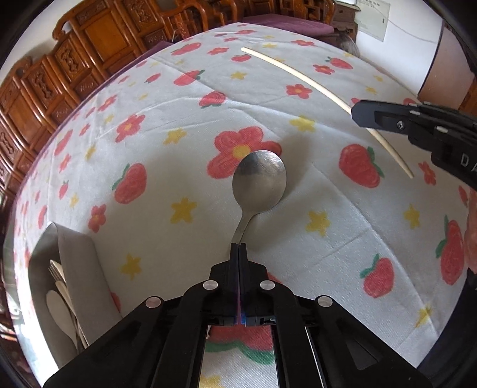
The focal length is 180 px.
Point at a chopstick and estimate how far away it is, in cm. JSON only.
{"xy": [294, 72], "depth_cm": 21.4}
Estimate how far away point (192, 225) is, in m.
0.148
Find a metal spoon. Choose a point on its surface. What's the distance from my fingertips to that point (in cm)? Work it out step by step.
Where the fingertips would meet: at (237, 251), depth: about 13.1 cm
Metal spoon: at (259, 182), depth: about 13.7 cm
Forward = object depth - fingertip depth = 13.7 - 13.1 = 0.6 cm
Right of the fingertips: about 1.6 cm
Down from the fingertips: about -5.0 cm
Straight-line distance = sqrt(forward^2 + right^2 + down^2) = sqrt(0.6^2 + 1.6^2 + (-5.0)^2) = 5.3 cm
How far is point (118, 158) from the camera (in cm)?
19.7
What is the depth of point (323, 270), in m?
0.120
